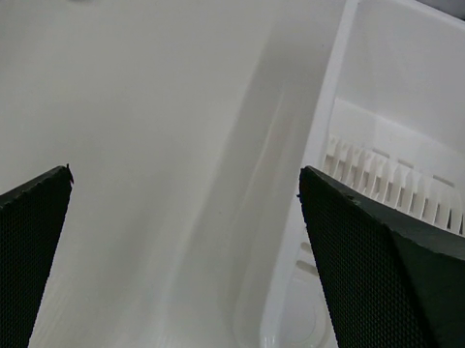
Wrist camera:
Question: In this image, how far are the gripper's fingertips from the white bin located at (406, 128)? In centimetres, please.
Answer: That's about 41.1 cm.

